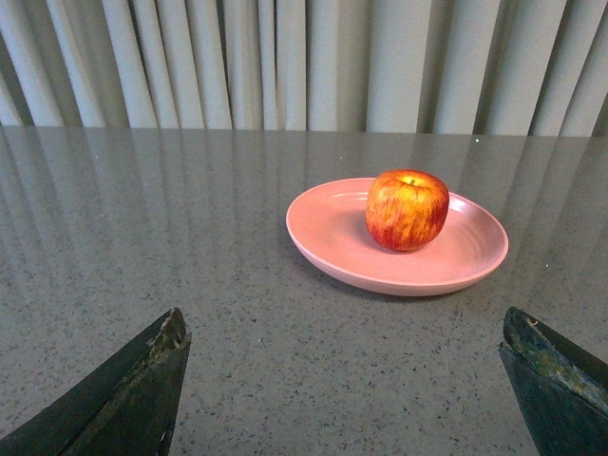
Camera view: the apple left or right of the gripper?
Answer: Right.
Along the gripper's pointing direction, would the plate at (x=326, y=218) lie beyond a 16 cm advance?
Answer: Yep.
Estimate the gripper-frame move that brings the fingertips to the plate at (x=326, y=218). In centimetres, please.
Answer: Right by 1.4 cm, then down by 10.9 cm, then forward by 26.3 cm.
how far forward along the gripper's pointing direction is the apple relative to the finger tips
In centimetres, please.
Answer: 19.5 cm.
